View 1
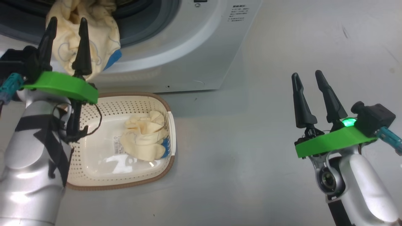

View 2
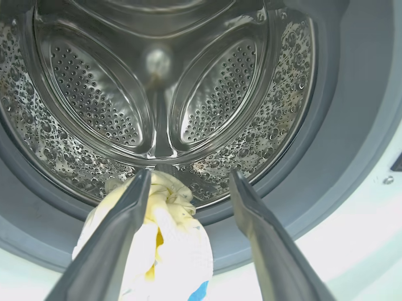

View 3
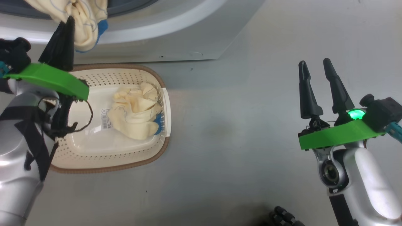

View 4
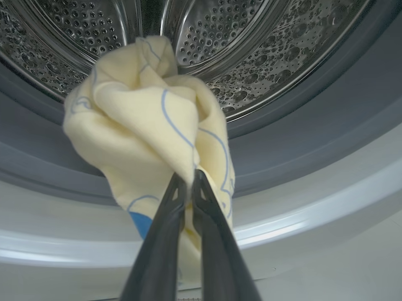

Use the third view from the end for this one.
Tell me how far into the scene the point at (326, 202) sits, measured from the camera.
about 0.184 metres
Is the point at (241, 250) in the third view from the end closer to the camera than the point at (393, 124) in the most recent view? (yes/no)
no
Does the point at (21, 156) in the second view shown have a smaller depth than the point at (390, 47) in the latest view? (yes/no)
no
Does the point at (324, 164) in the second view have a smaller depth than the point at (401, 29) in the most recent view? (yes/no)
no
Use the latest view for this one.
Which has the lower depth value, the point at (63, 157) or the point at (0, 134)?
the point at (0, 134)
